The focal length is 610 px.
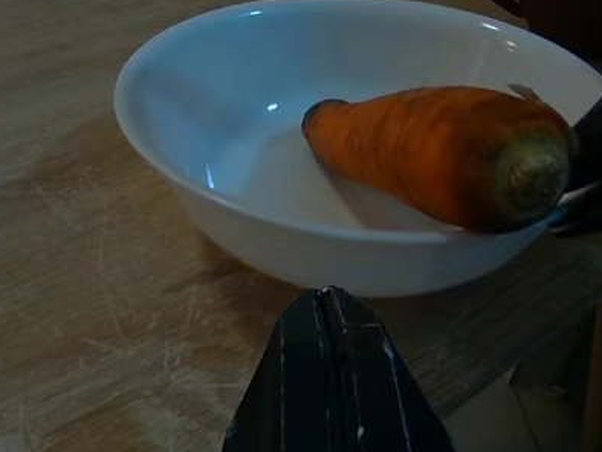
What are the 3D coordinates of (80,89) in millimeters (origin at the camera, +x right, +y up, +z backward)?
(-107, 66, -290)

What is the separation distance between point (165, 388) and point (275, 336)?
0.084 m

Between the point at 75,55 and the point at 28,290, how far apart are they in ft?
0.577

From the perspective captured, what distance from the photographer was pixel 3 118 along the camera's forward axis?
0.265 m

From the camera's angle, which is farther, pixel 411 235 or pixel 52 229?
pixel 52 229

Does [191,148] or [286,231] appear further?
[191,148]

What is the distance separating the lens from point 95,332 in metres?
0.175

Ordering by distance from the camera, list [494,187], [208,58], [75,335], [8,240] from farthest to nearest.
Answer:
[208,58], [8,240], [75,335], [494,187]

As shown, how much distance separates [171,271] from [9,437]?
69mm

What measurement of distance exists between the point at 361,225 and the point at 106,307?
0.283 ft

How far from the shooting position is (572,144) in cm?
13.3

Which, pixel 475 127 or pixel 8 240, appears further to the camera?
pixel 8 240

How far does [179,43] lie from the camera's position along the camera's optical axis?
22.2 centimetres

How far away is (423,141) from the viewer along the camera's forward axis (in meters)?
0.144

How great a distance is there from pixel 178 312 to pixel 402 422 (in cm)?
12.2

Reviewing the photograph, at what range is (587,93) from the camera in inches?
7.88

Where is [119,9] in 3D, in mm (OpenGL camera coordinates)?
(-112, 133, -372)

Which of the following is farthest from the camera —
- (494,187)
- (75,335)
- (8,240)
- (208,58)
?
(208,58)

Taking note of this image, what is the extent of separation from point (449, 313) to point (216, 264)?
0.076m

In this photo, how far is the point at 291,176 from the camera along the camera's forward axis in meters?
0.228

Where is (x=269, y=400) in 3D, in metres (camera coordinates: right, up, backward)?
(-0.004, -0.022, -0.075)

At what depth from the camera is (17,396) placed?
0.157 m

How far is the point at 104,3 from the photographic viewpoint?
14.88 inches
